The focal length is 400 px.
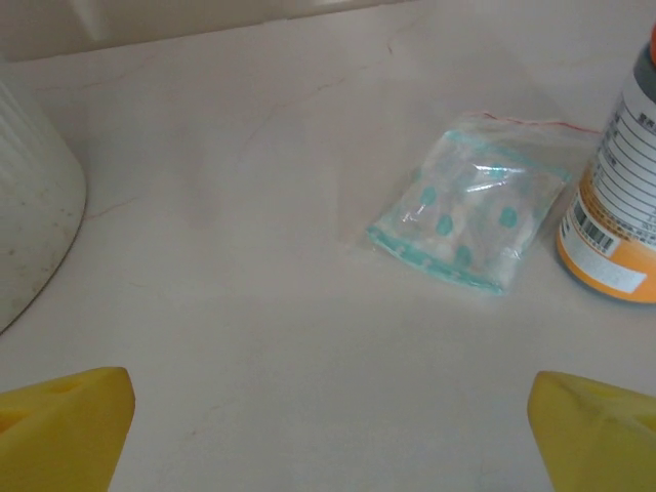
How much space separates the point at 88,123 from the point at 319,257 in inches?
9.37

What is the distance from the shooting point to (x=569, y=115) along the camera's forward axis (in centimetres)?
22.9

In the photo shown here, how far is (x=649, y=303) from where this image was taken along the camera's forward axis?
15.6cm

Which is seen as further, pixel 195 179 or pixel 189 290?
pixel 195 179

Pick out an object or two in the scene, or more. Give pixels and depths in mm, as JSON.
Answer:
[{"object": "orange-capped container", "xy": [615, 205], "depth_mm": 134}]

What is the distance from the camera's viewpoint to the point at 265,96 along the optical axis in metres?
0.293

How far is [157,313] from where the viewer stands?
0.192m

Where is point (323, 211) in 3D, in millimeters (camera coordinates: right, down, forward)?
(-1, -18, 214)

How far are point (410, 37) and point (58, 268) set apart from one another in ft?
0.963

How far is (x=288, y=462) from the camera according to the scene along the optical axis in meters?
0.143

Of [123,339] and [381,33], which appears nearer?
[123,339]

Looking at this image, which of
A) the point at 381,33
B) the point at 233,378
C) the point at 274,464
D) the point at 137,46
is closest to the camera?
the point at 274,464

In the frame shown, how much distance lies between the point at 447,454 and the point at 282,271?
4.10 inches

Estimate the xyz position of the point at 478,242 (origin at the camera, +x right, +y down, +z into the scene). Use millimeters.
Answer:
(69, -2, 183)

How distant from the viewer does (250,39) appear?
13.88 inches

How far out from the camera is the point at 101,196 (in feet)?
0.830

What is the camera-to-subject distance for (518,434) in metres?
0.137

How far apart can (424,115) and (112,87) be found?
0.265 metres
